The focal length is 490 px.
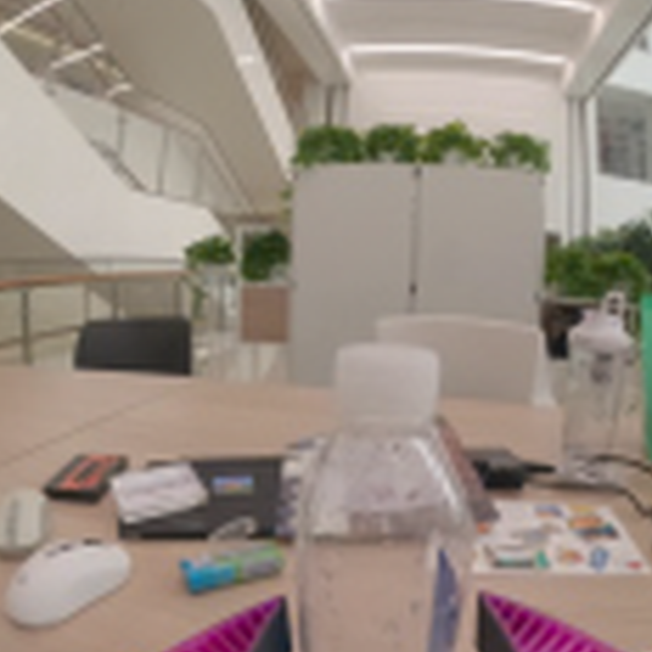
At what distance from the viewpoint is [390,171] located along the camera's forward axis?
9.831ft

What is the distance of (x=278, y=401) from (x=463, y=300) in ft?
7.292

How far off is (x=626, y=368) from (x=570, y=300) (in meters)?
2.566

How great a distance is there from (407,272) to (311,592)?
296.0cm

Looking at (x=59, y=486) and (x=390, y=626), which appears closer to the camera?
(x=390, y=626)

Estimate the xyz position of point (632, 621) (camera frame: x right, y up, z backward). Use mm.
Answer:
(223, -211, -260)

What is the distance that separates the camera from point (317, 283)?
314.9 centimetres

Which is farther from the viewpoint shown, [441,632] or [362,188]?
[362,188]

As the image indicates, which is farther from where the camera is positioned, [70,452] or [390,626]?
[70,452]

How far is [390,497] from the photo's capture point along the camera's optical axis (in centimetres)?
13.0

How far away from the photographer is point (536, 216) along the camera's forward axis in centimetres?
280.9

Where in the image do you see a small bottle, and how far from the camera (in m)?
(604, 385), 0.566 m

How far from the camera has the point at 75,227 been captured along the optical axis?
3.731m

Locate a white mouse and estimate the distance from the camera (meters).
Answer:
(64, 581), 0.283 meters

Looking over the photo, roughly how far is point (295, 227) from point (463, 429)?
2.556m

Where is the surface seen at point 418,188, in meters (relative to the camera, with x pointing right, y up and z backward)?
(0.552, 0.880, -2.971)

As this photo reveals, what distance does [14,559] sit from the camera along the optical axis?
13.41 inches

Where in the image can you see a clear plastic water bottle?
(385, 576)

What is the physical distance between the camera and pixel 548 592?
314 millimetres

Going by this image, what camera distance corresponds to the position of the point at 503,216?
2.859 meters
